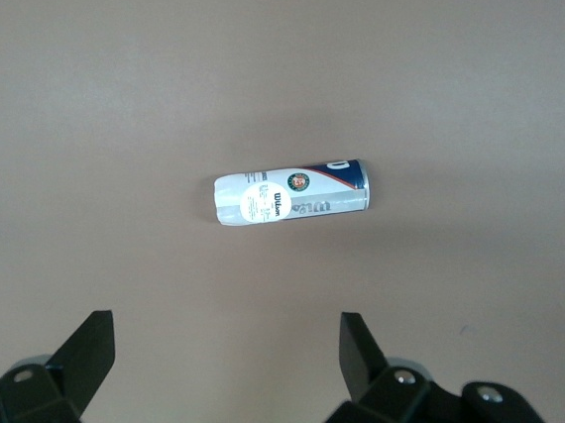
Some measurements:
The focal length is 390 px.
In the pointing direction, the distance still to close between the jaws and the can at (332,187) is 0.365 meters.
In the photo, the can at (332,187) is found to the right of the gripper.
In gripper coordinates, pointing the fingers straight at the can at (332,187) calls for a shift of 0.121 meters to the right and 0.033 meters up.
